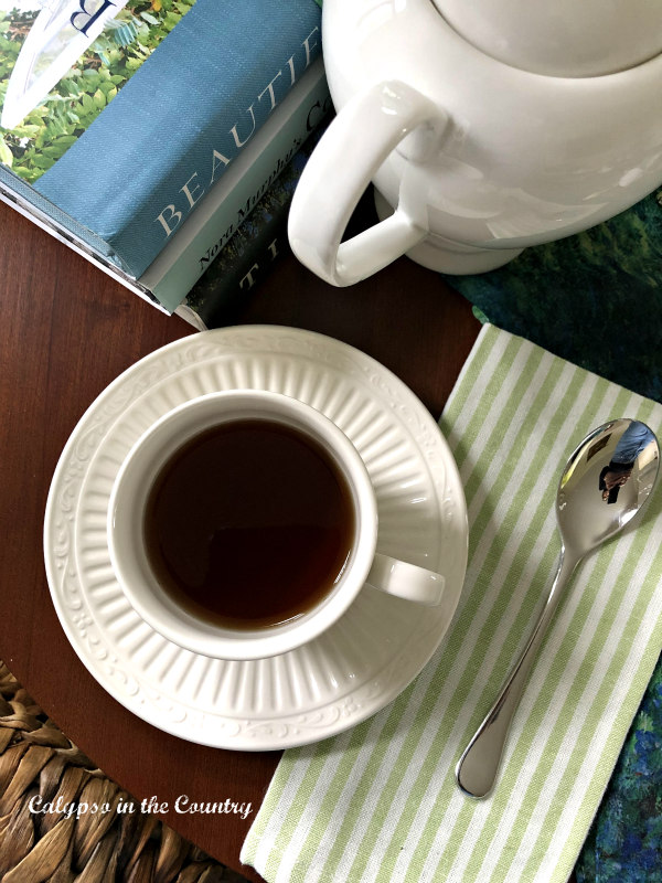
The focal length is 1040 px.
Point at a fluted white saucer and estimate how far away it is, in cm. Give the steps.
Location: (345, 647)
Edges: (173, 733), (352, 349)
Span in pixels = sqrt((352 - 173)**2 + (733 - 349)**2) = 424 px
Actual span ~ 16.0 cm
Depth = focal length * actual span / span in pixels = 1040 * 16.0 / 424 = 39.2 cm
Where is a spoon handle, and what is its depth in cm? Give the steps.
Location: (506, 700)
Edges: (467, 793), (570, 556)
Span in pixels = sqrt((570 - 467)**2 + (793 - 556)**2) = 258 px
Actual span ~ 9.9 cm
Depth = focal length * actual span / span in pixels = 1040 * 9.9 / 258 = 39.9 cm
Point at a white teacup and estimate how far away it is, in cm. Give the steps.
Location: (297, 625)
Edges: (115, 486), (442, 588)
Span in pixels = sqrt((442 - 115)**2 + (588 - 486)**2) = 343 px
Actual span ~ 11.7 cm
Depth = focal length * actual span / span in pixels = 1040 * 11.7 / 343 = 35.5 cm
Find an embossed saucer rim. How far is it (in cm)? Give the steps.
Location: (177, 369)
Edges: (243, 326), (279, 746)
Span in pixels = sqrt((279 - 243)**2 + (746 - 326)**2) = 422 px
Actual span ~ 16.1 cm
Depth = focal length * actual span / span in pixels = 1040 * 16.1 / 422 = 39.7 cm
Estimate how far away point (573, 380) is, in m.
0.416
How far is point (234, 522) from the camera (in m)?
0.397
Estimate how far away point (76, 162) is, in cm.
34.5
